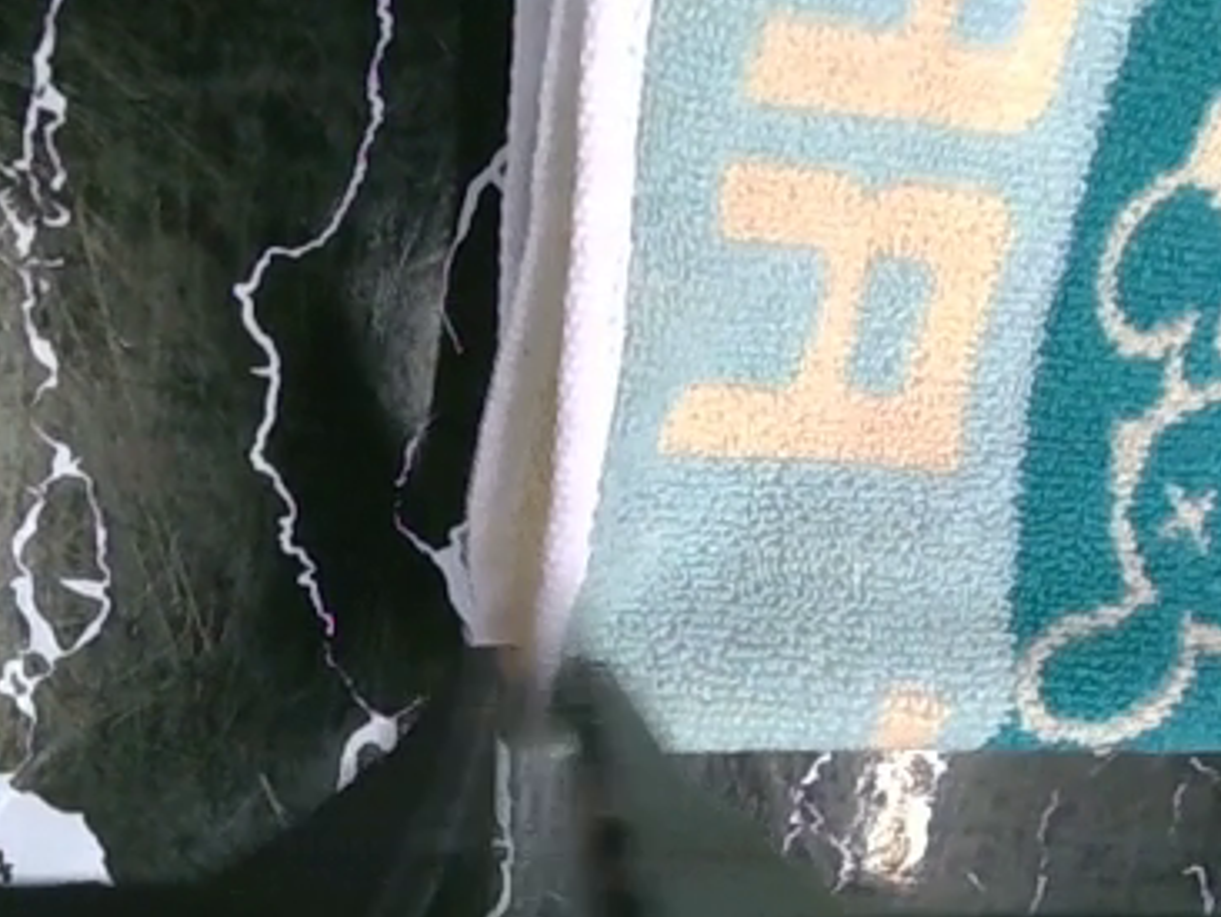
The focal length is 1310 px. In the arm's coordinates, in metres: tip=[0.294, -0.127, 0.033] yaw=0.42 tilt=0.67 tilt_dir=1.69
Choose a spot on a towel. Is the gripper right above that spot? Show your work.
Towel: at (1059, 298)
Spot straight below the gripper: (538, 697)
Gap right in the image ≈ 0.063 m
Gap up in the image ≈ 0.045 m
Image right, in the arm's axes = (cos(yaw), sin(yaw)) = (cos(0.42), sin(0.42)) = (0.913, 0.408)
Image up, in the arm's axes = (-sin(yaw), cos(yaw)) = (-0.408, 0.913)
Move = gap right × image right + gap up × image up = 0.063 × (0.913, 0.408) + 0.045 × (-0.408, 0.913) = (0.039, 0.067) m
Goal = tip + move = (0.294, -0.127) + (0.039, 0.067) = (0.333, -0.060) m
Length of the move = √(0.039² + 0.067²) = 0.078 m
Lined up (within 0.02 m)? 0.078 ≥ 0.02, so no
